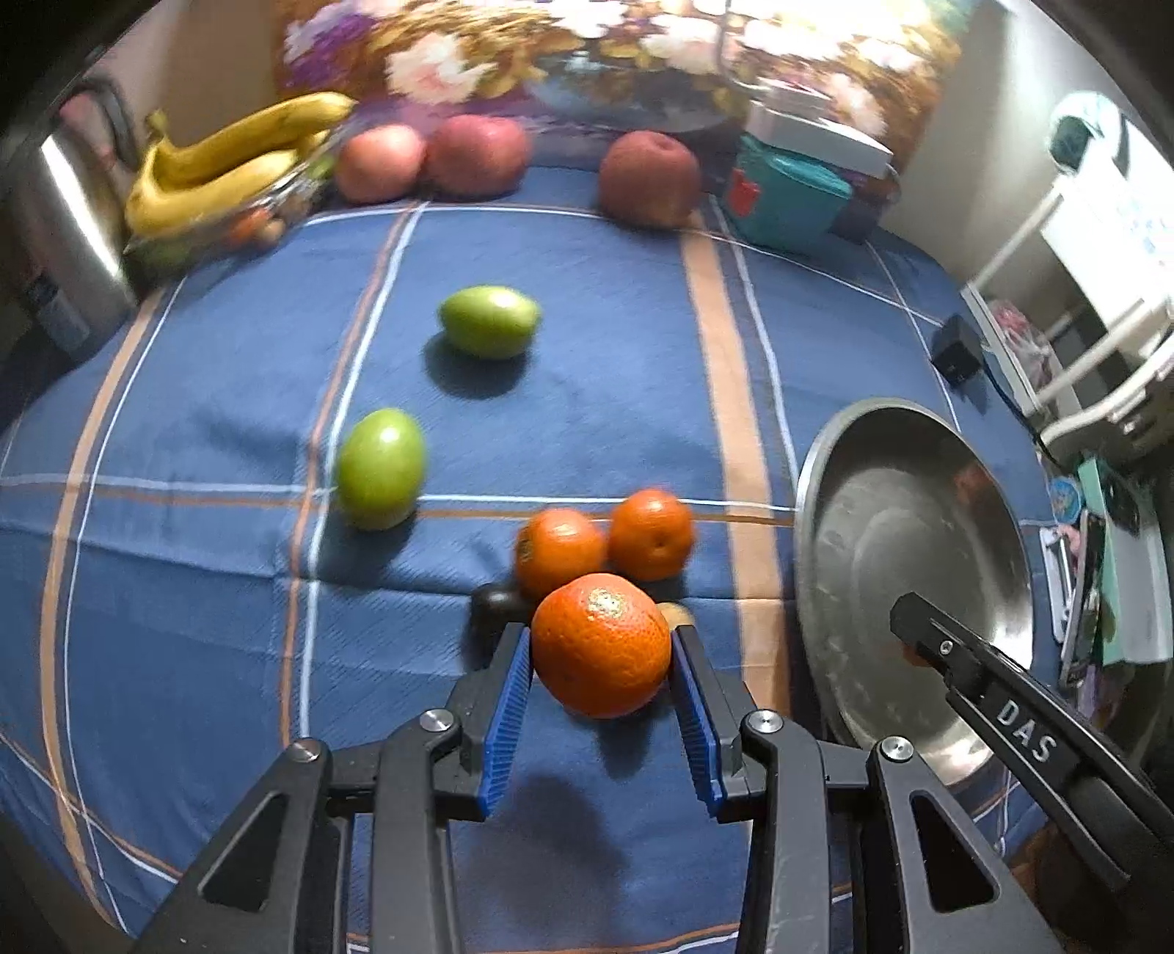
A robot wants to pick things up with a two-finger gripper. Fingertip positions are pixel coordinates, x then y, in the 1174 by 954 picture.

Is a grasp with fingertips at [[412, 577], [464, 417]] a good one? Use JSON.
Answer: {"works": false, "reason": "slips"}

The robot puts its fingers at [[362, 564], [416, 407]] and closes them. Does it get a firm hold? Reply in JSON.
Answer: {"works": true}

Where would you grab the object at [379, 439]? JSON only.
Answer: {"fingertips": [[329, 473], [453, 487]]}

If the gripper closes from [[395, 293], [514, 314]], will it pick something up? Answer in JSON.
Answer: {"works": false, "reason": "finger_hits_object"}

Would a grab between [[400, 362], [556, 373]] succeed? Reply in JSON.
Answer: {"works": false, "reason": "slips"}

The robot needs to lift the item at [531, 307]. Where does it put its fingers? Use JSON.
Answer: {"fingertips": [[423, 321], [555, 344]]}

